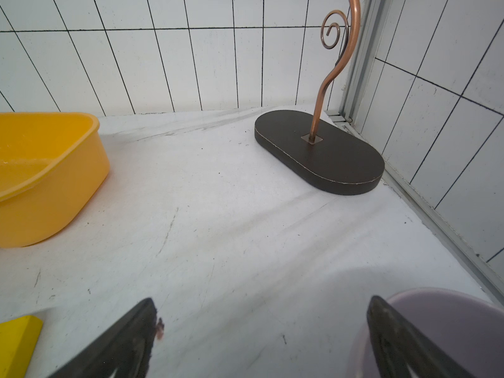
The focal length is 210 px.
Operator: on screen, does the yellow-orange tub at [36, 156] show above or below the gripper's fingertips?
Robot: above
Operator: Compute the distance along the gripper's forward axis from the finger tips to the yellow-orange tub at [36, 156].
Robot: 8.6 inches
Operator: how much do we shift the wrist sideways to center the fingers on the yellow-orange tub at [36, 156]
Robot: 12.4 inches left
